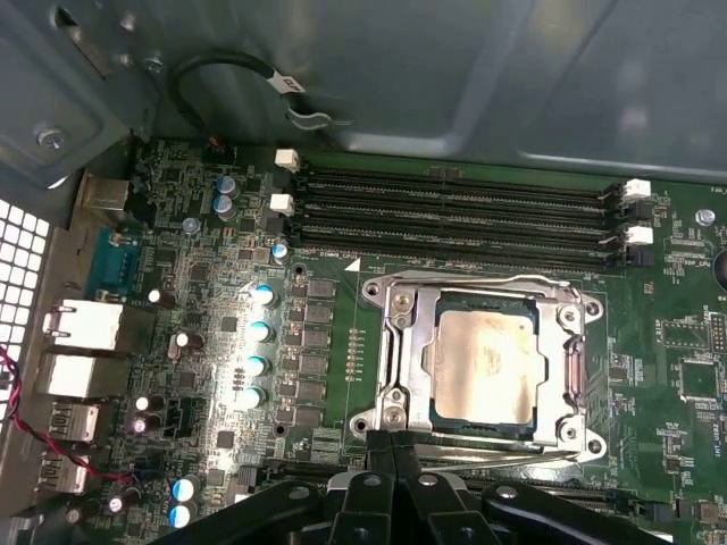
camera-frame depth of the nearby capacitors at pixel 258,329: 7 inches.
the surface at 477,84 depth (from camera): 6 inches.
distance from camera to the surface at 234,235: 8 inches.
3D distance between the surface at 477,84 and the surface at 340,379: 5 inches.
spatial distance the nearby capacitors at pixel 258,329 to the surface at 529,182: 5 inches.
